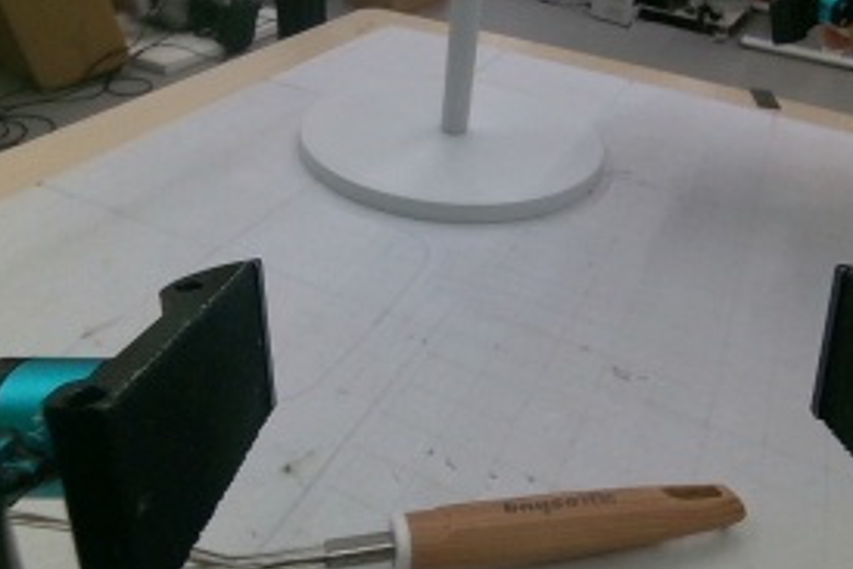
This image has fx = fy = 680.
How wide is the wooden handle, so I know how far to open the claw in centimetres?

I'd put it at 1.9 cm.

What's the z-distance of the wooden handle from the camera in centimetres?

It's 20.9 cm away.

